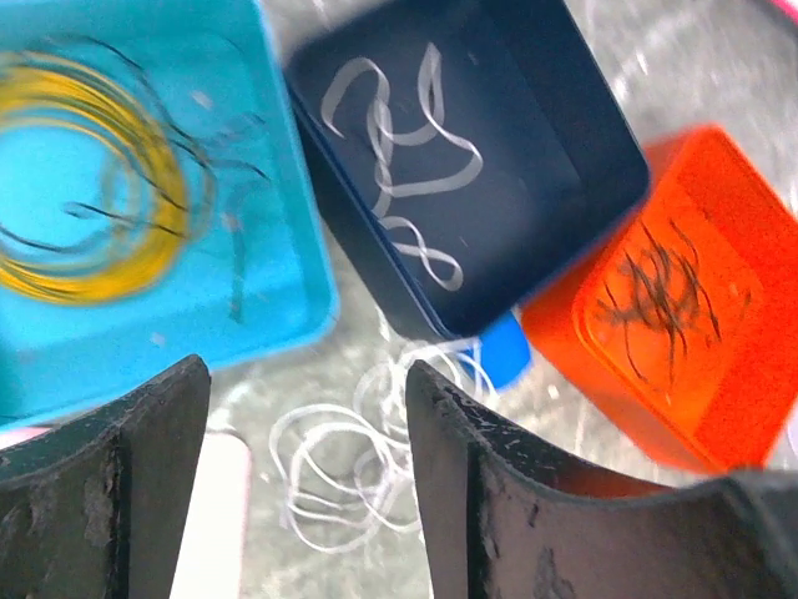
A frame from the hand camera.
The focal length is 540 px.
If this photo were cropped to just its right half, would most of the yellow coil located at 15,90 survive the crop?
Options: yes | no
no
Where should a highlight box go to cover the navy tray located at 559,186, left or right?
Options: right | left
right
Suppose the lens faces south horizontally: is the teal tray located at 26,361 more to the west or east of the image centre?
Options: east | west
east
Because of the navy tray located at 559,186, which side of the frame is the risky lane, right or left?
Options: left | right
right
